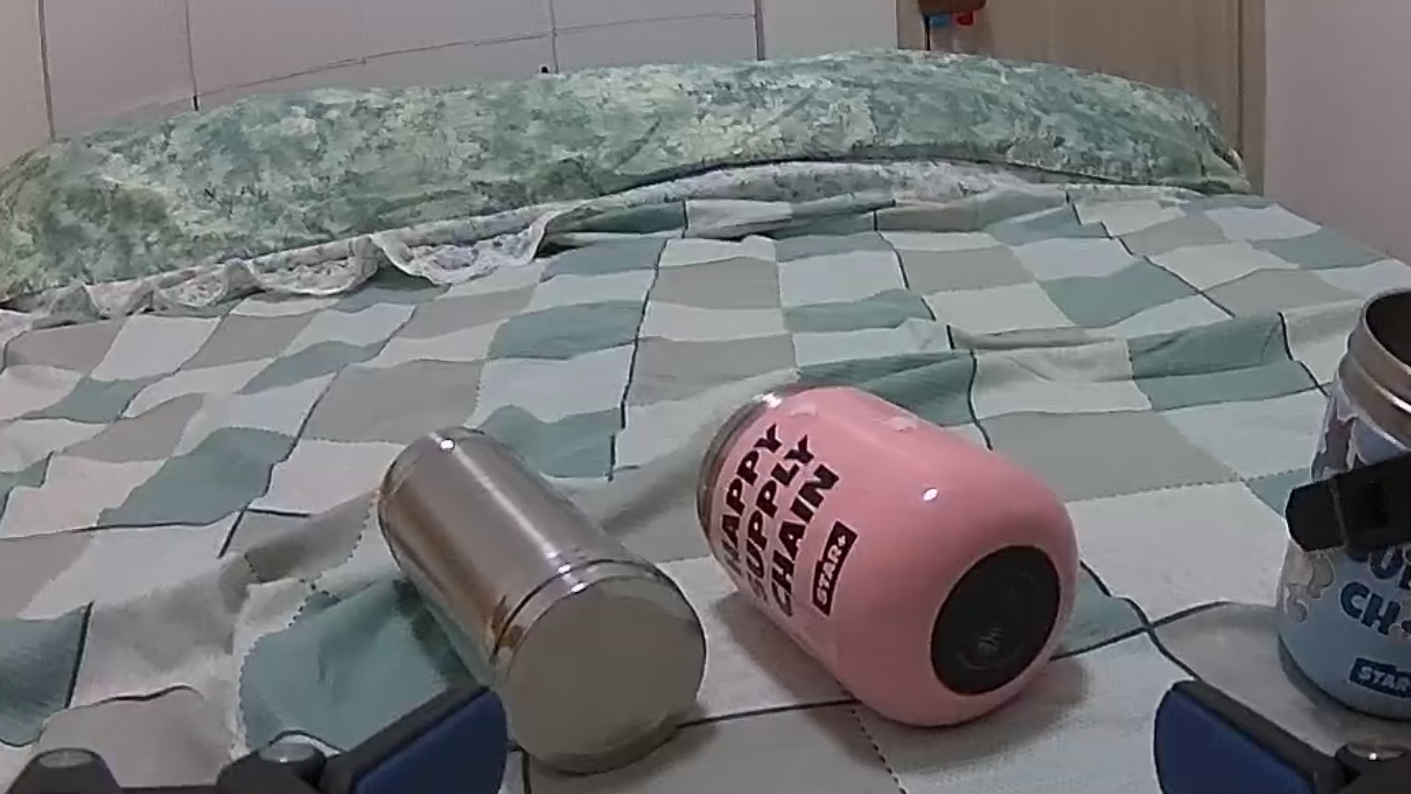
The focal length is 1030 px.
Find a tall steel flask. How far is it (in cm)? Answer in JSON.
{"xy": [590, 647], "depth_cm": 27.0}
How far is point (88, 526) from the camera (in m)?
0.437
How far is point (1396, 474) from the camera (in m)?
0.213
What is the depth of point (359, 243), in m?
0.883
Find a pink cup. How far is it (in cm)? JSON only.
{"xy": [909, 554], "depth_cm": 26.6}
